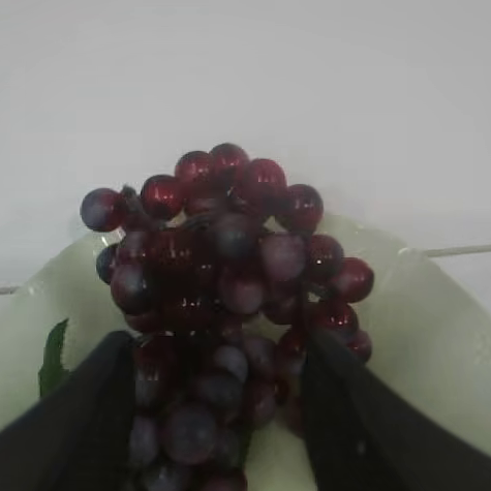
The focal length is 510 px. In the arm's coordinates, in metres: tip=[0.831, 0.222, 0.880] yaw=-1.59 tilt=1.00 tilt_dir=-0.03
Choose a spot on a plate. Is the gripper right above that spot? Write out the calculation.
Plate: at (458, 351)
Going straight down, the gripper lands at: (212, 435)
Error right in the picture ≈ 0.099 m
Error up in the picture ≈ 0.037 m
Picture right, in the arm's axes = (cos(yaw), sin(yaw)) = (cos(-1.59), sin(-1.59)) = (-0.019, -1.000)
Picture up, in the arm's axes = (-sin(yaw), cos(yaw)) = (1.000, -0.019)
Move = error right · picture right + error up · picture up = 0.099 · (-0.019, -1.000) + 0.037 · (1.000, -0.019) = (0.035, -0.100) m
Goal = tip + move = (0.831, 0.222) + (0.035, -0.100) = (0.866, 0.122) m
Distance to move = √(0.035² + (-0.100)²) = 0.106 m
Lined up (within 0.02 m)? 0.106 ≥ 0.02, so no
